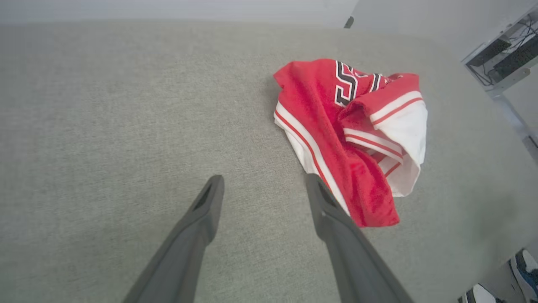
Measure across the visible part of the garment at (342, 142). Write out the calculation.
True size: about 13.6 cm
Endpoints: (290, 142), (425, 142)
Size in the image = 425 - 290 = 135 px
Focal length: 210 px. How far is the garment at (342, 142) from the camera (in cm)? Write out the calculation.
Distance = focal length * true size / size in the image = 210 * 13.6 / 135 = 21.2 cm
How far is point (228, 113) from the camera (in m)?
0.242
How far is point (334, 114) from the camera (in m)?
0.225
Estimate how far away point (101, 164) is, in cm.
19.0
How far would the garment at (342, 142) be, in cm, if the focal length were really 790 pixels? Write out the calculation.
Distance = focal length * true size / size in the image = 790 * 13.6 / 135 = 79.6 cm
